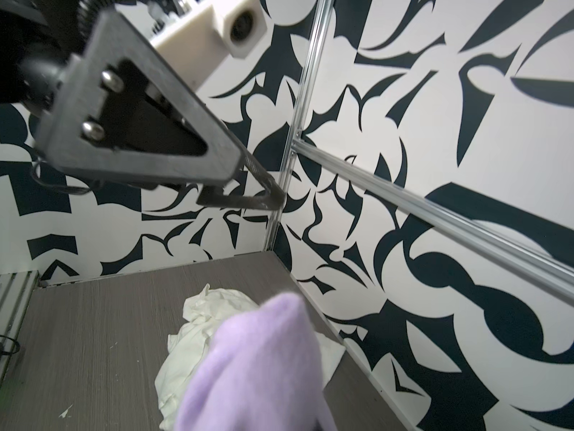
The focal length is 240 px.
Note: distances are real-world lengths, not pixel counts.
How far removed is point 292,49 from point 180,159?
0.761 meters

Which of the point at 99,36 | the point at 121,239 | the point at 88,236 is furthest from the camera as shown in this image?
the point at 121,239

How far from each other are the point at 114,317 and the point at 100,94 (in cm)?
63.9

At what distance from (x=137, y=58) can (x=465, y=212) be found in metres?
0.542

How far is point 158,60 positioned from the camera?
9.6cm

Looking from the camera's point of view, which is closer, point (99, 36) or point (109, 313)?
point (99, 36)

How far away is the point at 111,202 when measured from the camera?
632 mm

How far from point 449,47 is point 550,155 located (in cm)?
24.2

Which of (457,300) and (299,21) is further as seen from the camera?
(299,21)

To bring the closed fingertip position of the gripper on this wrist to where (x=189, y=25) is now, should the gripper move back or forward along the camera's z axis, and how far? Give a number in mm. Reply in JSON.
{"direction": "forward", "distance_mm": 55}

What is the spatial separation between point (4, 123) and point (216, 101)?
46.0cm

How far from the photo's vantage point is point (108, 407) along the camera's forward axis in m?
0.409

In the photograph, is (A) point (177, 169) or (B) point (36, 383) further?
(B) point (36, 383)

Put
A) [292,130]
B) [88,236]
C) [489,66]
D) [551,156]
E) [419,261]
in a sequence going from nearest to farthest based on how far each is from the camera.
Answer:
[551,156]
[489,66]
[419,261]
[88,236]
[292,130]

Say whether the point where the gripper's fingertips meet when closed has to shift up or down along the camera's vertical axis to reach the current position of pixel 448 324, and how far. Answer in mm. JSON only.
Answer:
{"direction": "down", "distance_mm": 150}

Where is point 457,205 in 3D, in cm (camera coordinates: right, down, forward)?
(31.6, -1.7, 48.1)

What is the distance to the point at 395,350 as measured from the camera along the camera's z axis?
59.7cm

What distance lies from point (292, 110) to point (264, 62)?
6.53 inches

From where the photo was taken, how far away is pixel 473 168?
458 mm

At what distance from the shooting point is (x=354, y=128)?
25.83 inches

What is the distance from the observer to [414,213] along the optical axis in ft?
1.688

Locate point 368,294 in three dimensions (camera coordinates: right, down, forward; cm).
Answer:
(21.1, 19.4, 65.1)

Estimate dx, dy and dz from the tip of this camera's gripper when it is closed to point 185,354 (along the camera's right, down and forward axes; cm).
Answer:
(-18.6, 19.7, 34.8)

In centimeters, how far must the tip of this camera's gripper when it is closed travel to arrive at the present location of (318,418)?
3.1

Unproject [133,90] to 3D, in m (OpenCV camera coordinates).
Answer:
(-0.067, -0.051, 0.100)

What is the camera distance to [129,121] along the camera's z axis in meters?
0.105

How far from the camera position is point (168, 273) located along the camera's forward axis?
2.361 ft
